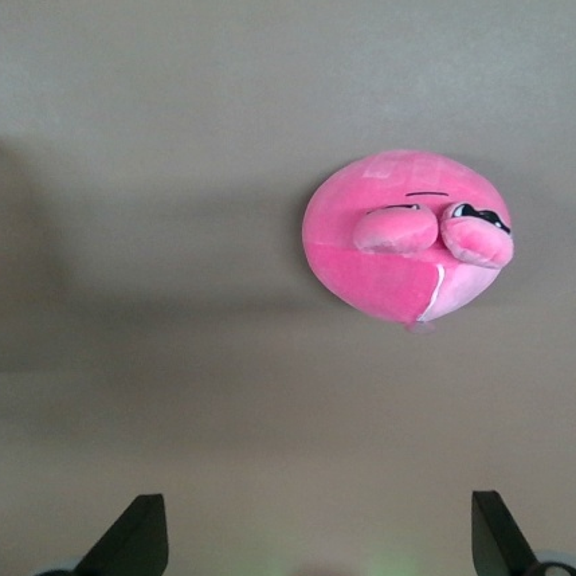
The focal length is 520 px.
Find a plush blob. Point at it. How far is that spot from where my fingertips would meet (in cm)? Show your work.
Where the fingertips would meet: at (319, 502), depth ≈ 16.4 cm
Plush blob: at (408, 230), depth ≈ 35.0 cm
Forward = object depth − fingertip depth = 35.0 − 16.4 = 18.6 cm
Right of the fingertips ≈ 4.8 cm
Down from the fingertips ≈ -11.6 cm
Distance = √(forward² + right² + down²) = √(18.6² + 4.8² + (-11.6)²) = 22.4 cm
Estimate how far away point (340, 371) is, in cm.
60.0
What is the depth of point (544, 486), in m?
0.65
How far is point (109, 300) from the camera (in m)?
0.57
